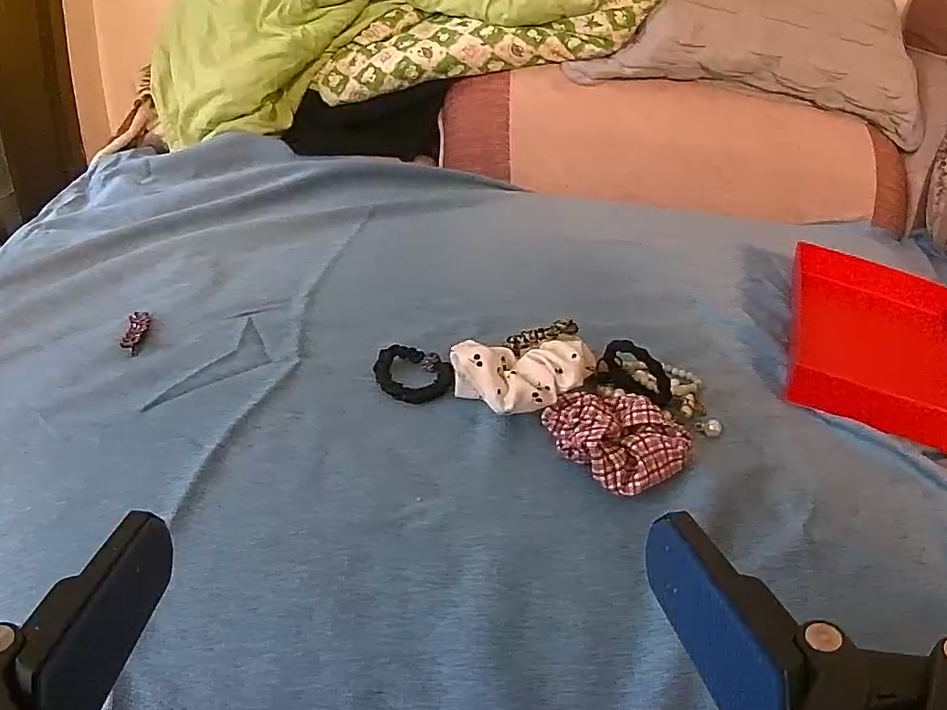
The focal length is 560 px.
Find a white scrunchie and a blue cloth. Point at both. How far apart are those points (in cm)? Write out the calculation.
White scrunchie: at (513, 383), depth ~ 32.4 cm
Blue cloth: at (402, 594), depth ~ 24.1 cm
Difference across the image ~ 11.3 cm
Depth difference = 32.4 - 24.1 = 8.3 cm
Straight-line distance = sqrt(difference across the image**2 + depth difference**2) = sqrt(11.3**2 + 8.3**2) = 14.0 cm
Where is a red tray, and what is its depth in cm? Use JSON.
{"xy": [889, 338], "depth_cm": 38.5}
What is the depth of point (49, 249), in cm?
55.2
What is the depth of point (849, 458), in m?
0.30
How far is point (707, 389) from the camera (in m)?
0.37
